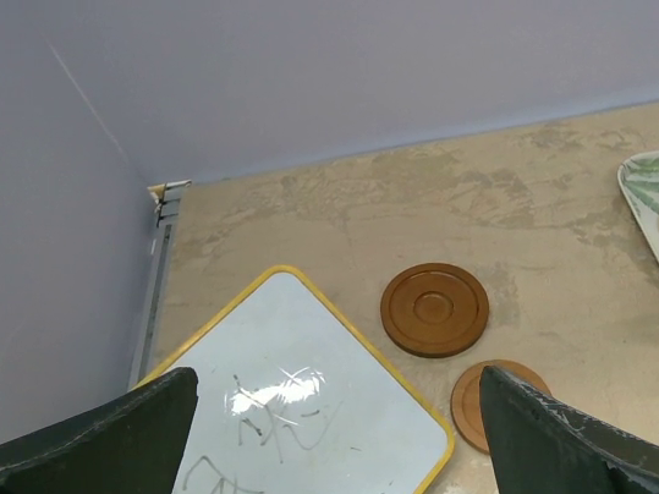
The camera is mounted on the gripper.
Q: Which of these two is further from the camera: the yellow-framed whiteboard, the ringed brown coaster?
A: Between the ringed brown coaster and the yellow-framed whiteboard, the one that lies farther from the camera is the ringed brown coaster.
Q: Tell me how wide the ringed brown coaster is.
A: The real width of the ringed brown coaster is roughly 11.0 centimeters.
